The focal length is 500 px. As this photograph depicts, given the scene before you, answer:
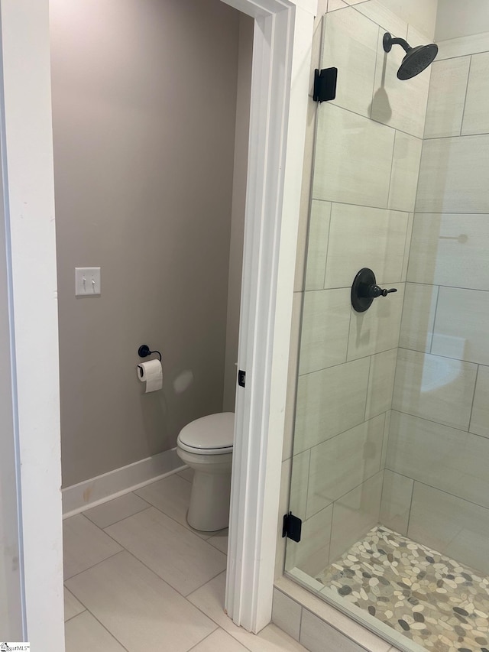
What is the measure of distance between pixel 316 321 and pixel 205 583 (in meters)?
1.16

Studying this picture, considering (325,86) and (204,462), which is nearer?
(325,86)

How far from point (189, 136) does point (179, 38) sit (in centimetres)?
45

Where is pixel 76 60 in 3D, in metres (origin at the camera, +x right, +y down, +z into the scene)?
(-0.70, -1.10, 2.07)

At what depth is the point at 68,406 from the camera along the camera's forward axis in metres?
2.30

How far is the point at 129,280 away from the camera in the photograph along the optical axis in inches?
96.1

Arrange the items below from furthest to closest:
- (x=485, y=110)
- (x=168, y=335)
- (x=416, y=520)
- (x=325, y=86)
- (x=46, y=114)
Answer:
(x=168, y=335) → (x=416, y=520) → (x=485, y=110) → (x=325, y=86) → (x=46, y=114)

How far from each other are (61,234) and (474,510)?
6.83ft

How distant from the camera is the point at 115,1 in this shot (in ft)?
7.07

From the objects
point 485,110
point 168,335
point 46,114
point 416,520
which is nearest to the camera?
point 46,114

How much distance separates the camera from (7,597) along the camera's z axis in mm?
1044

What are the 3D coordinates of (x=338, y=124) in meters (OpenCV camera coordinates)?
(0.31, -0.65, 1.61)

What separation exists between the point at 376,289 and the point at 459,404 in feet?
1.97

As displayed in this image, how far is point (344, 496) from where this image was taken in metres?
2.04

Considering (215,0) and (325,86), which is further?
(215,0)

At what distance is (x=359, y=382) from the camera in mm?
2002

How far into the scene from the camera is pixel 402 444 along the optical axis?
2.20 metres

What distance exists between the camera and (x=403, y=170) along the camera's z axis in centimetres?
193

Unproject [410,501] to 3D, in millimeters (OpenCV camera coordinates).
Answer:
(733, 775, 2199)

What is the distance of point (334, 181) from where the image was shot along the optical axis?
165 cm

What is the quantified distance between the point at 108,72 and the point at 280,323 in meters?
1.45

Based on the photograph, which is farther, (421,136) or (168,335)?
(168,335)

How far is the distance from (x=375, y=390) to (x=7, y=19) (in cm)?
175
